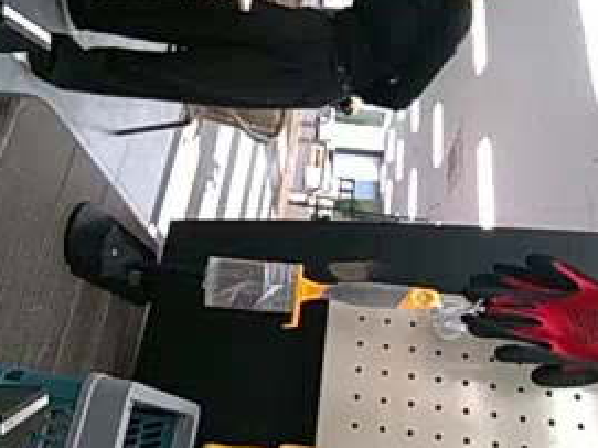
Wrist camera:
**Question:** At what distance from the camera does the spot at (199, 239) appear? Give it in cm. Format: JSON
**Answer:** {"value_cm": 69.6}

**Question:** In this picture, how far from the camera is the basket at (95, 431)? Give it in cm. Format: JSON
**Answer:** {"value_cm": 29.6}

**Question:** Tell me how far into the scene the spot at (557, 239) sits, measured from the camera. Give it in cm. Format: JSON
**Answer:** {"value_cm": 65.6}

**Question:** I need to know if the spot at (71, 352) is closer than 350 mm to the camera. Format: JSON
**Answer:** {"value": false}

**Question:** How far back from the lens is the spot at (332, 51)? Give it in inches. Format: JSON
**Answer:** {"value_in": 51.1}

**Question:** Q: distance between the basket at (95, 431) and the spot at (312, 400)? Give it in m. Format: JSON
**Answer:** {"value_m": 0.318}

